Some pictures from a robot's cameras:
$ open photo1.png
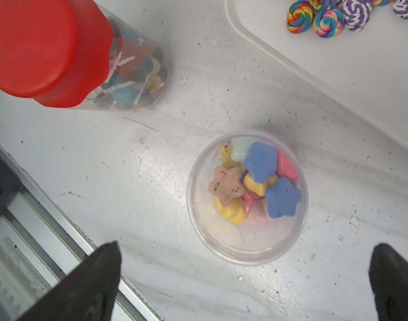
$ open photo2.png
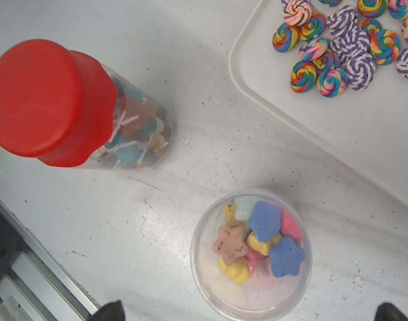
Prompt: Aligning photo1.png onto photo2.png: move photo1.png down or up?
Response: Down

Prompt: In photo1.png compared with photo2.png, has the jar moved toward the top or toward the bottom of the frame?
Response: Toward the top

